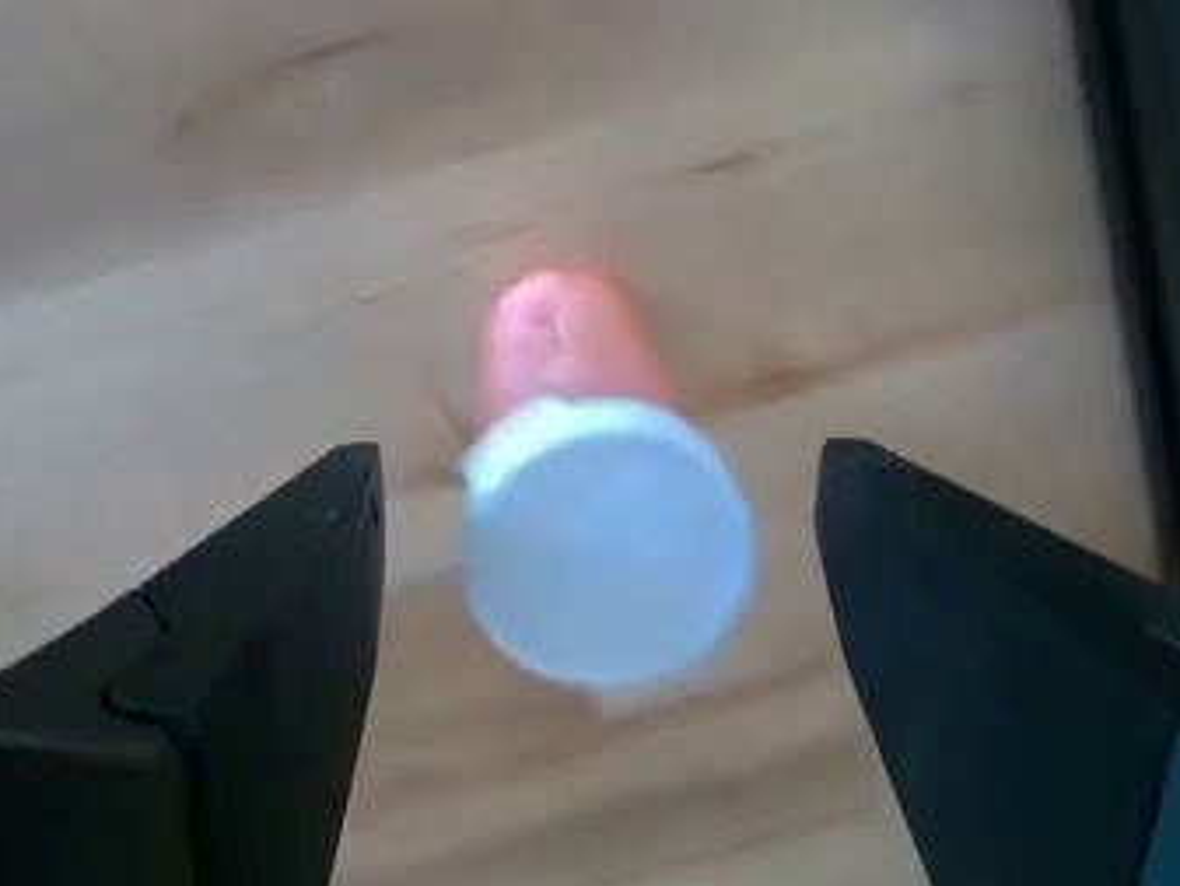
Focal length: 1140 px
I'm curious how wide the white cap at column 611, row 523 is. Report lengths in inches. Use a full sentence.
The true width of the white cap at column 611, row 523 is 1.0 in.
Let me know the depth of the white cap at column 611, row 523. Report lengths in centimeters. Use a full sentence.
Measured from the camera, the white cap at column 611, row 523 is 10.1 cm away.
